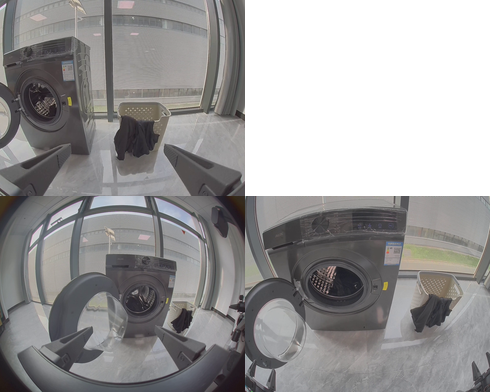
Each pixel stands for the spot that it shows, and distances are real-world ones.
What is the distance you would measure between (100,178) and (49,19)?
1733mm

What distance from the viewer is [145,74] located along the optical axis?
1192mm

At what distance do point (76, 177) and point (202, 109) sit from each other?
73.85 inches

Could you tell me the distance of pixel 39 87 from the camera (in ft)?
1.973

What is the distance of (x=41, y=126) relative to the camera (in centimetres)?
59.3

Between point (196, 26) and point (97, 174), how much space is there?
6.482 ft

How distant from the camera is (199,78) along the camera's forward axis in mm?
1300

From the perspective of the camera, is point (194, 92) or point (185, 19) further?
point (194, 92)

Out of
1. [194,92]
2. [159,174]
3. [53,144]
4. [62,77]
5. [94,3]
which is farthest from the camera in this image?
[194,92]

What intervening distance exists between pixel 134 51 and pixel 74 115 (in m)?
0.939

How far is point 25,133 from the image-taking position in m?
0.602

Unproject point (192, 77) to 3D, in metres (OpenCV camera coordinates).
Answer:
(1.019, -0.287, 1.285)

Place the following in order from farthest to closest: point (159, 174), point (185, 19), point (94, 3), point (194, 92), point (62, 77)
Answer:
point (194, 92) → point (185, 19) → point (94, 3) → point (159, 174) → point (62, 77)

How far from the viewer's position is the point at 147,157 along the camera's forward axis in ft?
2.372

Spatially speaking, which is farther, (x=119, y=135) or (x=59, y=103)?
(x=119, y=135)

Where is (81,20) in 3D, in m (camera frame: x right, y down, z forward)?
(-0.460, -0.890, 0.905)

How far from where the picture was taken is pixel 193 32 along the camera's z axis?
1.045 meters

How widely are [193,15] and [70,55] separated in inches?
64.34

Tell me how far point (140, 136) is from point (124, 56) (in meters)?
0.864

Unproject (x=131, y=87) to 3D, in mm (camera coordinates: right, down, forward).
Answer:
(117, -128, 1236)

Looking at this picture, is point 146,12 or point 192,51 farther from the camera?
point 192,51

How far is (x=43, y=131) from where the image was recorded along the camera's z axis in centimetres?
60.5

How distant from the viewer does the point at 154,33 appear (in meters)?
1.032
